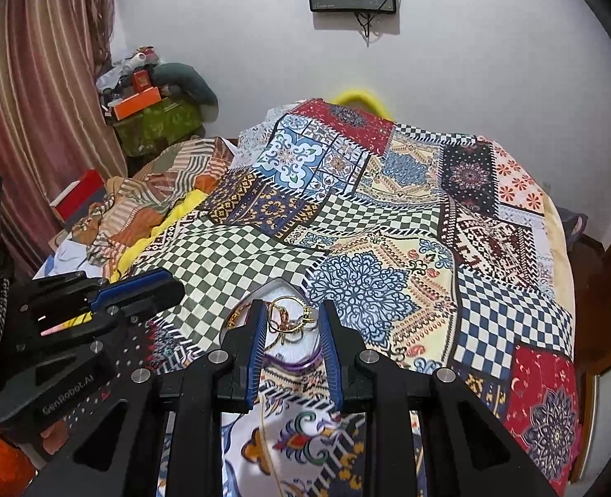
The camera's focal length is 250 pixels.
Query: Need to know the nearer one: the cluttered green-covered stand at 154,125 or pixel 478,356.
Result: Pixel 478,356.
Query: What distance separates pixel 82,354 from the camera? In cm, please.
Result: 7.2cm.
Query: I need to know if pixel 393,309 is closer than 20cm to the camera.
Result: Nope.
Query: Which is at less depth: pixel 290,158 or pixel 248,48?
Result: Pixel 290,158.
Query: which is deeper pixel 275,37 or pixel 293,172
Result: Pixel 275,37.
